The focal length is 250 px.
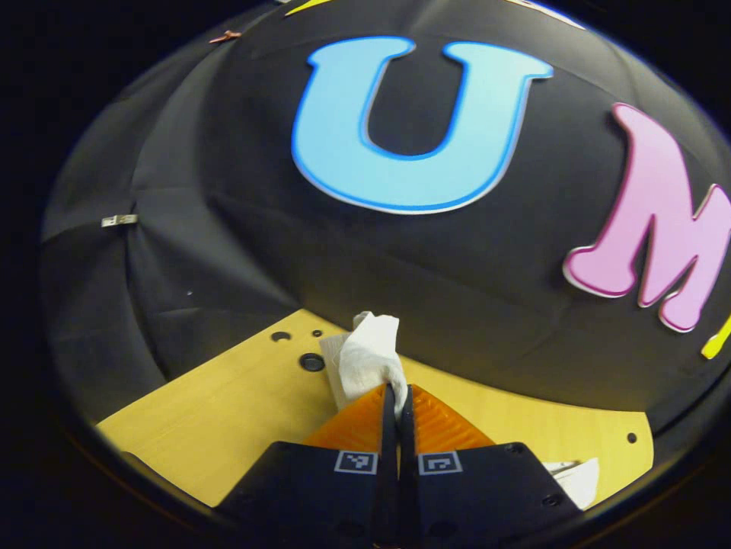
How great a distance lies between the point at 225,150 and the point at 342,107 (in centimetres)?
30.4

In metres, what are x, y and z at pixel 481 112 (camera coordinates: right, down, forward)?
(0.113, -0.197, 0.181)

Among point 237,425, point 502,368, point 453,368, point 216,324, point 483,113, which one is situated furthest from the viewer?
point 216,324

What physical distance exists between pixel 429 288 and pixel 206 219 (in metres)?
0.538

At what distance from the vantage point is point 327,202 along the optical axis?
0.332 meters

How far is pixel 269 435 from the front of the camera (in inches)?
10.35

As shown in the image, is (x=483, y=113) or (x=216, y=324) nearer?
(x=483, y=113)

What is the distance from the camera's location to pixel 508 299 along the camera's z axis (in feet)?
0.884

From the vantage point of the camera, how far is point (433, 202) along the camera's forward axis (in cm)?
25.3

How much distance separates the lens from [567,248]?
19.9cm

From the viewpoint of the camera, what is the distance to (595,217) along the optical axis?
0.166 m

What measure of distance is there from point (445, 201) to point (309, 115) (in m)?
0.241

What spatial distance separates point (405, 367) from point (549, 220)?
0.406m

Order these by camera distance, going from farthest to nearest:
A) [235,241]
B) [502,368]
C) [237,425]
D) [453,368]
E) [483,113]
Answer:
1. [235,241]
2. [453,368]
3. [502,368]
4. [237,425]
5. [483,113]

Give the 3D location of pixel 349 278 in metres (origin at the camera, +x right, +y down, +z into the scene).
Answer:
(-0.026, 0.008, 0.398)

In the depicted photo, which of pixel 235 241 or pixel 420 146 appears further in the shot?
pixel 235 241

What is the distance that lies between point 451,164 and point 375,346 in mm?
218

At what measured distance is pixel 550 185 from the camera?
0.599ft

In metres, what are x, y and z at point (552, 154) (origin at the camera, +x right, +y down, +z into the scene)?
(0.185, -0.144, 0.165)

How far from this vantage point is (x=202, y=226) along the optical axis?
0.495m

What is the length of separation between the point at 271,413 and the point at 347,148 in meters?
0.442

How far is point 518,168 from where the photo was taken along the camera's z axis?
19.3cm

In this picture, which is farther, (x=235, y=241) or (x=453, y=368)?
(x=235, y=241)
